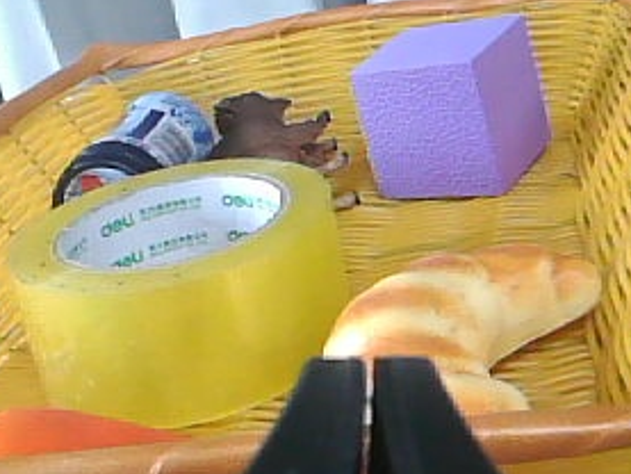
Looking through the camera, the croissant at (x=465, y=306) is about 0.318 m away.
Of the point at (x=433, y=169) and the point at (x=361, y=21), the more remote from the camera is the point at (x=361, y=21).
The estimated depth of the point at (x=21, y=288) from the camera is 0.345 m.
Out of the point at (x=511, y=395) and the point at (x=336, y=409), closest to the camera is the point at (x=336, y=409).
